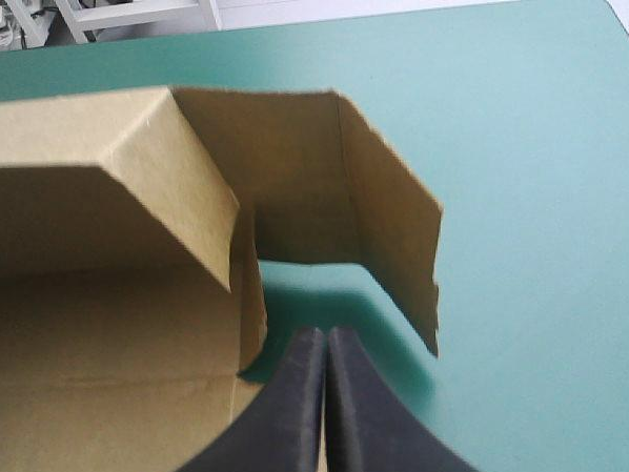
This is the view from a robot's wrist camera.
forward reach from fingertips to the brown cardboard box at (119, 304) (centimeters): 27.7
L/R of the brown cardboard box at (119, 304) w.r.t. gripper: left
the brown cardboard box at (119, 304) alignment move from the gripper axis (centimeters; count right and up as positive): -16.6, -13.8
